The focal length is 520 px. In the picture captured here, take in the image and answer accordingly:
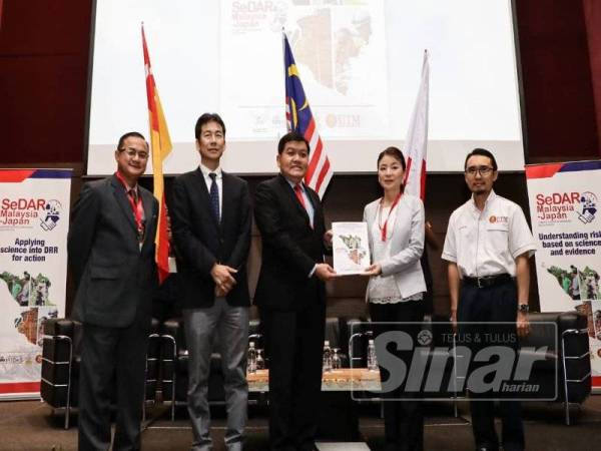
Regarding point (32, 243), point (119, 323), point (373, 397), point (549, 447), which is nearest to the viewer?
point (119, 323)

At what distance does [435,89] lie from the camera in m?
4.79

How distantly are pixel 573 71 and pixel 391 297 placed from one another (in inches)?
166

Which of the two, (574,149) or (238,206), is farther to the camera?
(574,149)

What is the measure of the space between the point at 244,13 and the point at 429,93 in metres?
1.84

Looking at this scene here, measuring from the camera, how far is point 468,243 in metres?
2.87

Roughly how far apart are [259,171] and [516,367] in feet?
8.52

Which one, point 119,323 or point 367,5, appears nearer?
point 119,323

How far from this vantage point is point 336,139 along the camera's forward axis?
468 cm

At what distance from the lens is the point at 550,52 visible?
18.0ft

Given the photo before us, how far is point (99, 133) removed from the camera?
4.64 metres

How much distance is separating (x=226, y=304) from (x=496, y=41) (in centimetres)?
378

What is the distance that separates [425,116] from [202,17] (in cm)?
224

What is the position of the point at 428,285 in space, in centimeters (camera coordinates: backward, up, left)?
(-287, -33, -70)

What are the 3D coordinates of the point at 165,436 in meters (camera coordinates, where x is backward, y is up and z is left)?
(-3.45, -1.39, 0.89)

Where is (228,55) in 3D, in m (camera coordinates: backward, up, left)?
(-4.76, 1.54, 0.65)

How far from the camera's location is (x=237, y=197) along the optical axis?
2.64 m

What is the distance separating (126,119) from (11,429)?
103 inches

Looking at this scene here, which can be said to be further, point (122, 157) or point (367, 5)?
point (367, 5)

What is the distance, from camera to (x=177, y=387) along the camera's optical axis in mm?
3928

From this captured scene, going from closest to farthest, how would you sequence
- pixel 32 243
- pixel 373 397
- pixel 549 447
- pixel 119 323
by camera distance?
1. pixel 119 323
2. pixel 549 447
3. pixel 373 397
4. pixel 32 243

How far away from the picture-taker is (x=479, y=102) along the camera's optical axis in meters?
4.75

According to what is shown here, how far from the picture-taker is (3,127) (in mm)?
5395
